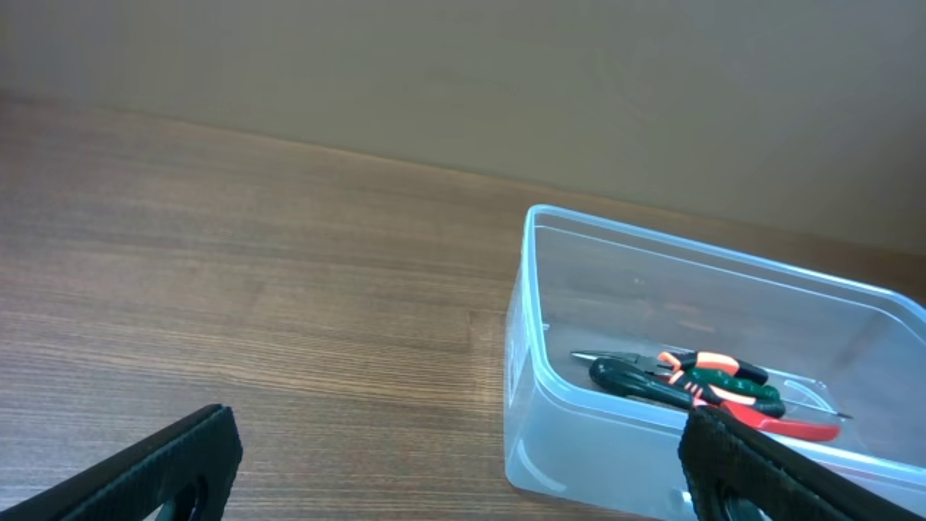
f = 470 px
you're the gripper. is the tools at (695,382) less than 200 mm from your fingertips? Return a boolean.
False
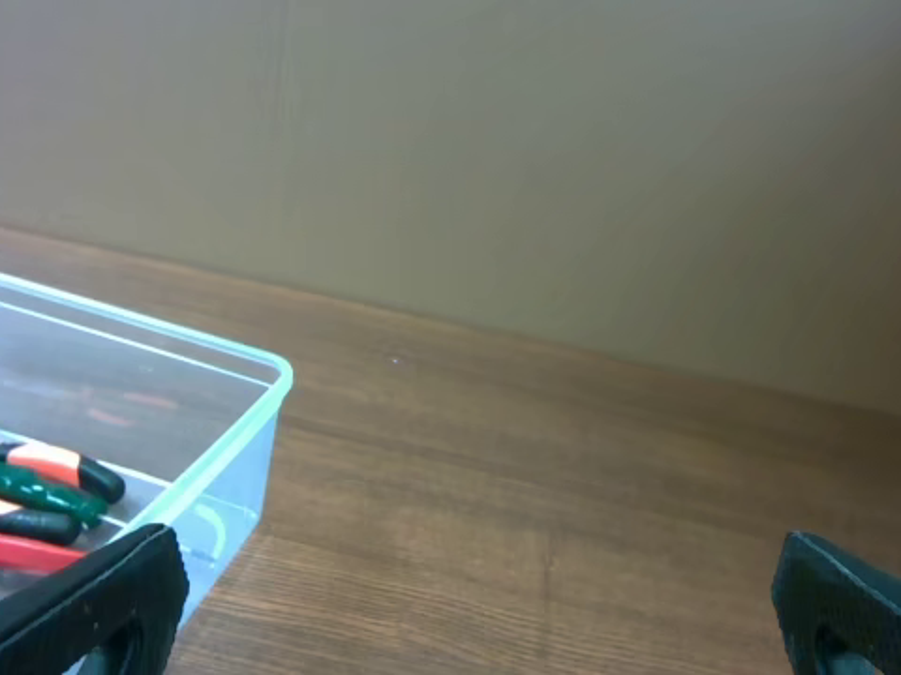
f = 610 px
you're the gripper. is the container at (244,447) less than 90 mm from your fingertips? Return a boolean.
False
